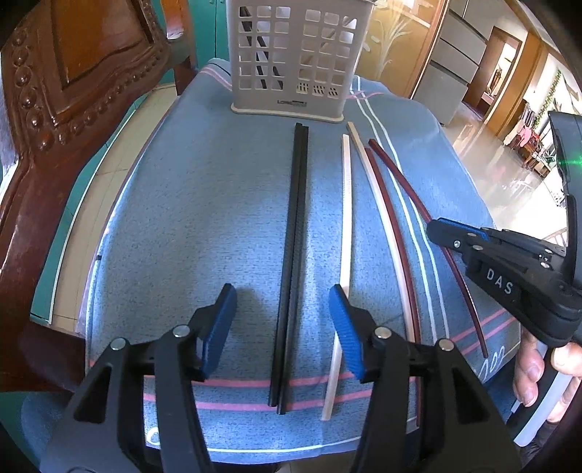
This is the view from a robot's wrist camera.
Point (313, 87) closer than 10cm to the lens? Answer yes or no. No
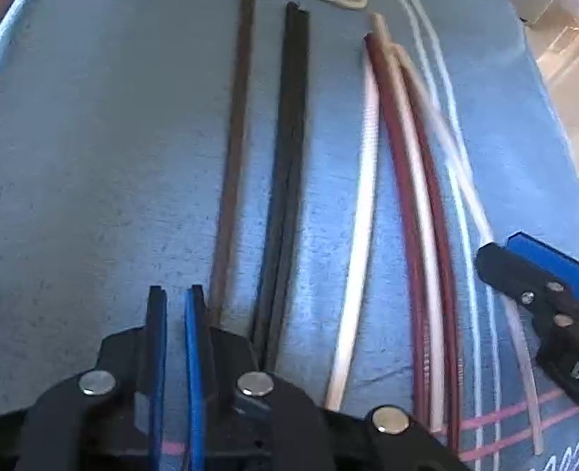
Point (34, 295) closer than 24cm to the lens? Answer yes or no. Yes
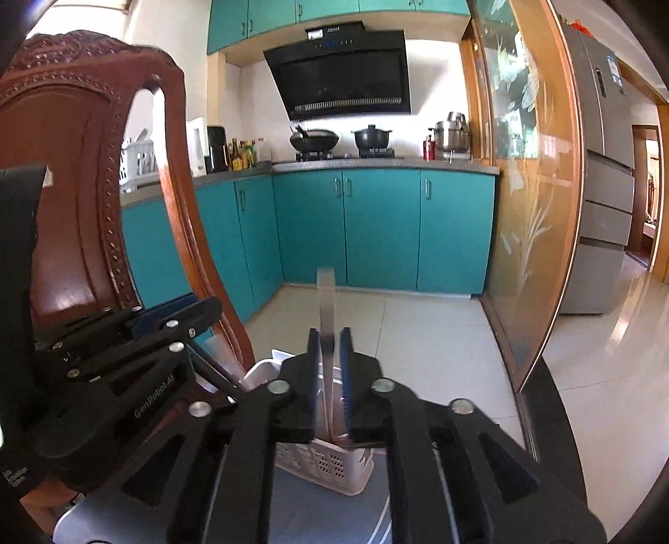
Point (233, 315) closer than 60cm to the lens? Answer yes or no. Yes
